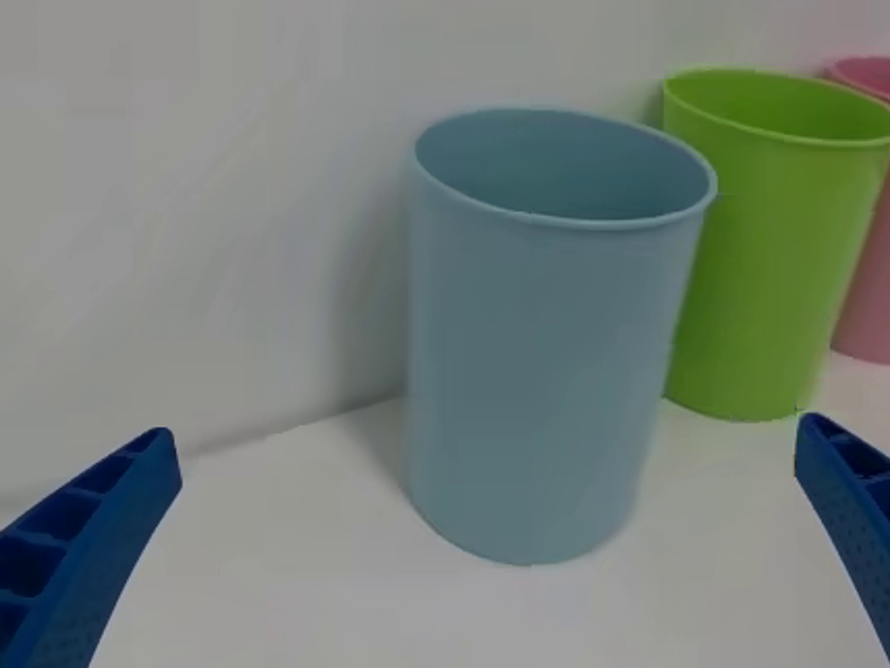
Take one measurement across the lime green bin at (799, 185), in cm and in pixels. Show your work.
Physical span ≈ 26.2 cm
Opposite edges: (764, 417), (787, 76)
Span in the image = √((787 - 764)² + (417 - 76)²) = 342 px
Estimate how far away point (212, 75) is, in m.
0.440
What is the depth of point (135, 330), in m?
0.475
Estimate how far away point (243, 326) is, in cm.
50.9
